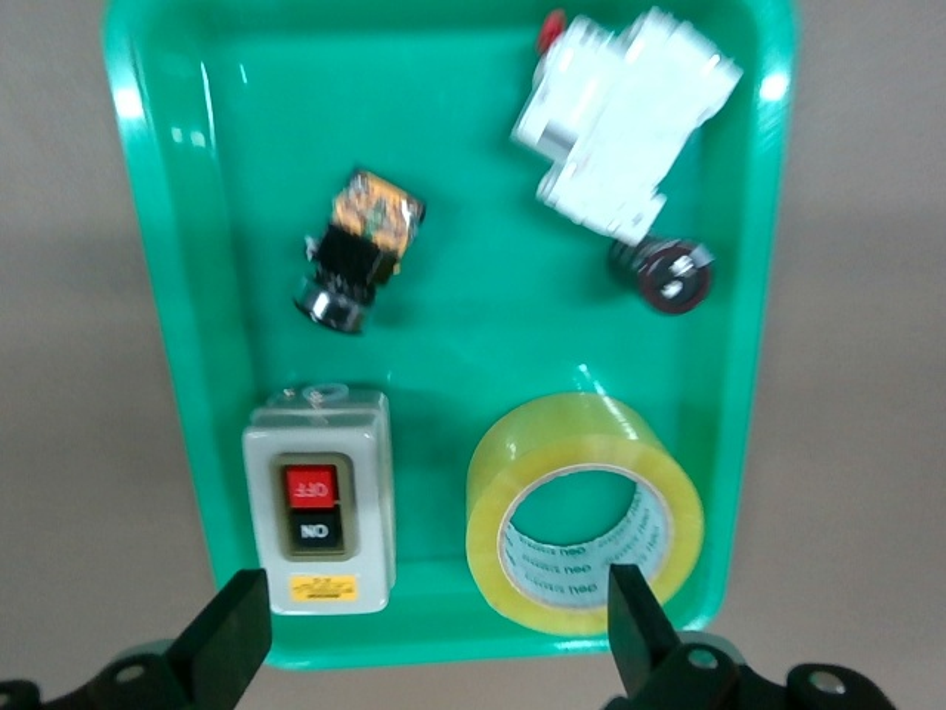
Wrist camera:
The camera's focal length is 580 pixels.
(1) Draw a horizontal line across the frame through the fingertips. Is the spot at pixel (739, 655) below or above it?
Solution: below
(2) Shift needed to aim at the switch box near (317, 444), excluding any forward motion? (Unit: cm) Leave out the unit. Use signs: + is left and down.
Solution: (+5.5, -2.2)
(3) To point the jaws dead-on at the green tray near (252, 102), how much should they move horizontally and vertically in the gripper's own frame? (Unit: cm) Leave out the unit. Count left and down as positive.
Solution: (+8.4, -16.2)
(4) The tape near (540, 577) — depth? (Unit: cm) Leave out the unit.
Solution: 28.8
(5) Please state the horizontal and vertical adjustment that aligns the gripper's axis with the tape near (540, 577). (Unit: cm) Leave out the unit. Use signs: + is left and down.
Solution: (-4.1, +5.7)
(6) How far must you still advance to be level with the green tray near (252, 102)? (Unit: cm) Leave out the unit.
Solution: 8.6
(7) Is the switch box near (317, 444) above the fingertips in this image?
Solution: yes
